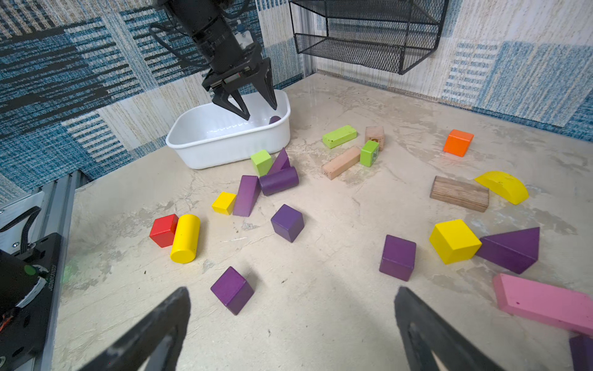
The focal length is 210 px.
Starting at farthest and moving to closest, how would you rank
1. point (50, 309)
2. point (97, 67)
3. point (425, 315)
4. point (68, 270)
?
1. point (97, 67)
2. point (68, 270)
3. point (50, 309)
4. point (425, 315)

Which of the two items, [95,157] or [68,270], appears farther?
[95,157]

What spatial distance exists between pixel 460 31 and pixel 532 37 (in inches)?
4.15

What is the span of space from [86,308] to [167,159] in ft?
0.955

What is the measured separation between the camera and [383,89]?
0.562m

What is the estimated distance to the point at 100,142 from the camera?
1.692 ft

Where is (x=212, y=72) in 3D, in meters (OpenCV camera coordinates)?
(-0.137, -0.176, 0.353)

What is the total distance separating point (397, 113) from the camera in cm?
45.1

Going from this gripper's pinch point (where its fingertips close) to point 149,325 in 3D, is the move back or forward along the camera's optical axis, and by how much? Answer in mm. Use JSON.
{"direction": "back", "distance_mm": 20}

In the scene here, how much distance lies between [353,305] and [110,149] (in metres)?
0.651

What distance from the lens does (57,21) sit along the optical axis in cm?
39.5

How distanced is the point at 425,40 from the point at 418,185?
0.318 metres

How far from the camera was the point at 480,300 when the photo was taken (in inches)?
7.93

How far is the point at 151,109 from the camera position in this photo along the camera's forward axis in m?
0.545

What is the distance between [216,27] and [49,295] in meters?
0.412

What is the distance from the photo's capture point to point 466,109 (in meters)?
0.449

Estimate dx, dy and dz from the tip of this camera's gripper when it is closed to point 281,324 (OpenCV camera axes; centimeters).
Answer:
(-1.3, 8.5, 12.1)

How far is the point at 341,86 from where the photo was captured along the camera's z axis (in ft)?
1.946

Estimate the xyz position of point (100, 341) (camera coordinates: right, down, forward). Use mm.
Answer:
(-216, 164, 233)

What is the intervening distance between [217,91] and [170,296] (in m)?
0.345

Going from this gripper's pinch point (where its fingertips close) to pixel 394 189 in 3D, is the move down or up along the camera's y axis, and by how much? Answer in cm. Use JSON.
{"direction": "up", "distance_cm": 4.4}

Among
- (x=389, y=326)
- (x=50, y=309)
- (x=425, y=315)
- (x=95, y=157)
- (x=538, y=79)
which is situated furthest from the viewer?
(x=95, y=157)

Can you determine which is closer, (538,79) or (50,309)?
(50,309)

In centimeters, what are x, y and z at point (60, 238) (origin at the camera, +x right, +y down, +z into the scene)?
(-40.0, 8.8, 35.7)

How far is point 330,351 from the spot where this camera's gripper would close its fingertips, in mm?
142

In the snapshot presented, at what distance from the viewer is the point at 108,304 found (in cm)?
26.1

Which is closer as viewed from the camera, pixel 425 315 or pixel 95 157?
pixel 425 315
